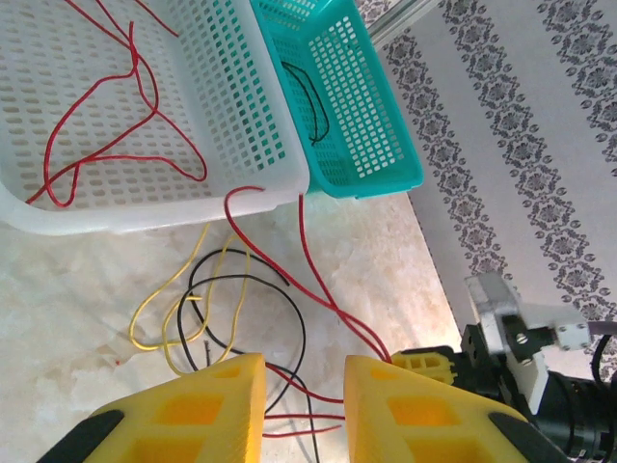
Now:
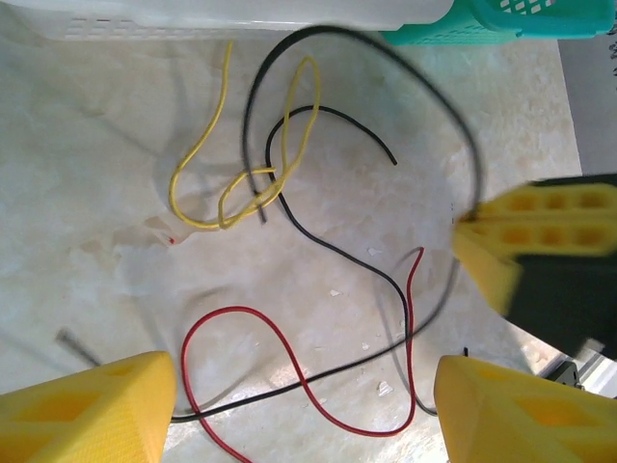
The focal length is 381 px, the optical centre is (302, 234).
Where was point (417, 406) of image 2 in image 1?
out of view
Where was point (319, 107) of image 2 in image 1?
[226, 249]
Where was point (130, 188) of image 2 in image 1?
[86, 325]
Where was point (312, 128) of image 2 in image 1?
[223, 265]
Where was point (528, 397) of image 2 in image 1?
on the gripper
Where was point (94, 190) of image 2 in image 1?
[58, 329]
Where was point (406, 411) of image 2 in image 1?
out of view
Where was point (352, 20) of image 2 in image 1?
[242, 210]
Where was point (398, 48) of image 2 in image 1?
hidden
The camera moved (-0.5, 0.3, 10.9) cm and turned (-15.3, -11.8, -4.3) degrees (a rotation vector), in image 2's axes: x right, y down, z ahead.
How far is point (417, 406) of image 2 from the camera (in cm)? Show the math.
Same point in image 1: out of view, so can't triangulate
Estimated depth: about 33.7 cm
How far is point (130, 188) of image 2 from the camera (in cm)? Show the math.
Same point in image 1: (86, 325)
Lens distortion: small
With the camera's turn undone = (86, 325) rotated by (15.3, 11.8, 4.3) degrees = (182, 206)
Shift in x = 182 - 130 = 52 px
Pixels from centre = 182 - 302 = -120 px
Depth = (focal length * move right - pixels from centre * move ahead) / shift = (381 * (-0.5) - (-120) * 10.9) / 52 = (-190.5 - (-1308)) / 52 = 1117.5 / 52 = 21.5 cm
